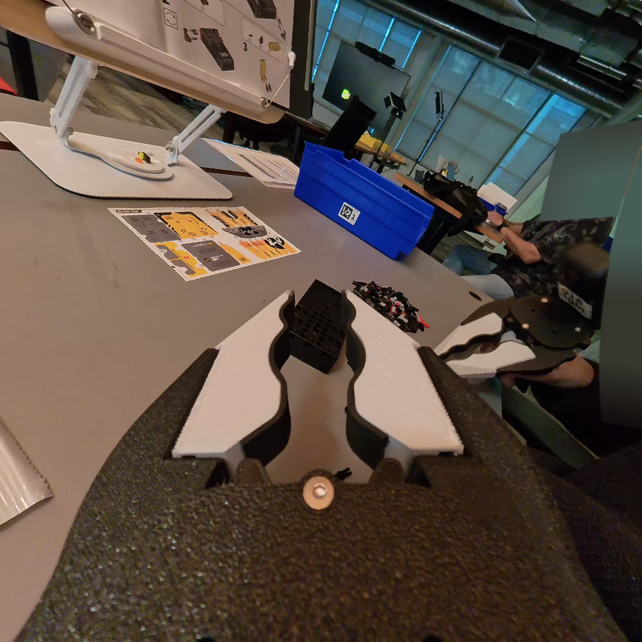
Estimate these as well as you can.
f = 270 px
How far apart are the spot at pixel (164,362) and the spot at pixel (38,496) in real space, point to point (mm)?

86 mm

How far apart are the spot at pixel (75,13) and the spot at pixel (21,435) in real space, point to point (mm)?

282 mm

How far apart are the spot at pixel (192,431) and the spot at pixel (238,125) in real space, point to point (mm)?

2886 mm

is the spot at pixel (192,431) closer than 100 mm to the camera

Yes

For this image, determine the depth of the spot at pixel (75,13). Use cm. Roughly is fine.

19 cm

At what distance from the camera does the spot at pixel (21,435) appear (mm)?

130 mm

